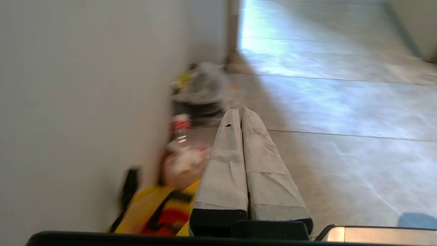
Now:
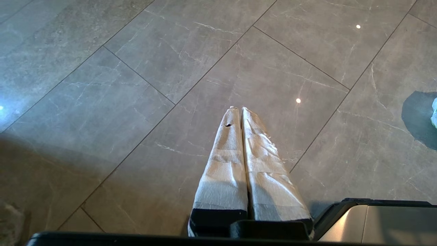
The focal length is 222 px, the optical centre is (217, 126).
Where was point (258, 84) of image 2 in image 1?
[283, 141]
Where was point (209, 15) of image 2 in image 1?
[242, 91]
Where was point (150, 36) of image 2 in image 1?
hidden
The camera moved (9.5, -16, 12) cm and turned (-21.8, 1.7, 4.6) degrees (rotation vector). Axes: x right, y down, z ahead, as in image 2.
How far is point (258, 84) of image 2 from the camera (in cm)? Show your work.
Match in image 1: (283, 141)
Lens distortion: small
Without the rotation = (283, 141) rotated by (21.8, -1.7, -4.6) degrees = (277, 49)
Parallax in y = 49 − 84 = -35 px
Pixels from centre = 49 − 126 = -77 px
Depth = (focal length × move down − pixels from centre × move ahead) ÷ parallax = (222 × (-16) − (-77) × 12) ÷ (-35) = (-3552 − (-924)) ÷ (-35) = -2628 ÷ (-35) = 75.1 cm
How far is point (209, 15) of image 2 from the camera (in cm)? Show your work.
Match in image 1: (242, 91)
Lens distortion: small
Without the rotation = (242, 91) rotated by (21.8, -1.7, -4.6) degrees = (231, -8)
Parallax in y = -8 − 15 = -23 px
Pixels from centre = -8 − 126 = -134 px
Depth = (focal length × move down − pixels from centre × move ahead) ÷ parallax = (222 × (-16) − (-134) × 12) ÷ (-23) = (-3552 − (-1608)) ÷ (-23) = -1944 ÷ (-23) = 84.5 cm
